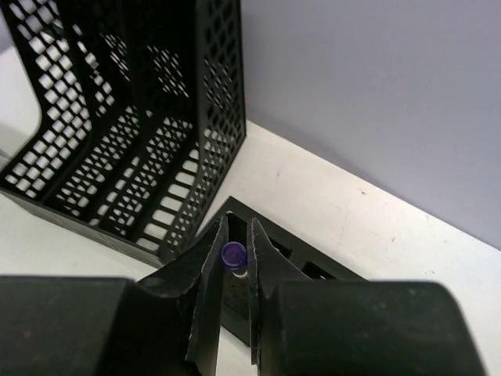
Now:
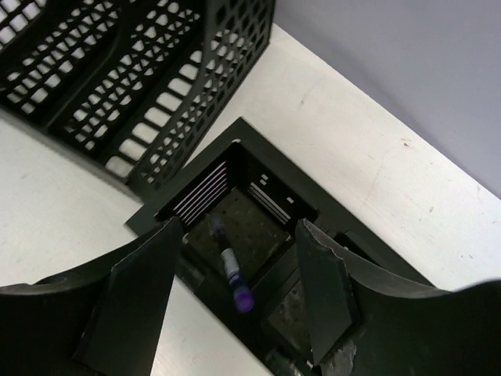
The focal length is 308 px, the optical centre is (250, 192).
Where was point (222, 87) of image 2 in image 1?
[216, 174]
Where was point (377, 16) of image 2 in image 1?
[316, 109]
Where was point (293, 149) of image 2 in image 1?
[277, 210]
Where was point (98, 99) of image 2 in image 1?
[128, 198]
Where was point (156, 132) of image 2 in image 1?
[173, 216]
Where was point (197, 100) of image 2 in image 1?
[199, 186]
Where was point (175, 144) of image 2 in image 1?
[187, 222]
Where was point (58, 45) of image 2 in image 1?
[95, 164]
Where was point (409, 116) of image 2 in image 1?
[361, 171]
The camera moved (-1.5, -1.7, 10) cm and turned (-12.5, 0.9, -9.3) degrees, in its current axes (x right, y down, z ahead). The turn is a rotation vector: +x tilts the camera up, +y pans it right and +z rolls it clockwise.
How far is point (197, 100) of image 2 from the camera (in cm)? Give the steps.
Match in image 1: (199, 186)
Lens distortion: small
With the camera's turn undone = (199, 186) rotated by (12.5, -0.9, 9.3) degrees = (200, 109)
Parallax in y = 109 - 100 = 9 px, too small to triangulate
Depth ~ 30.2 cm
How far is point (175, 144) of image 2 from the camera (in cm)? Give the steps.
Match in image 1: (187, 222)
Lens distortion: small
With the camera's turn undone = (187, 222) rotated by (12.5, -0.9, 9.3) degrees = (183, 144)
Parallax in x = 183 - 175 = 8 px, too small to triangulate
Depth ~ 30.2 cm
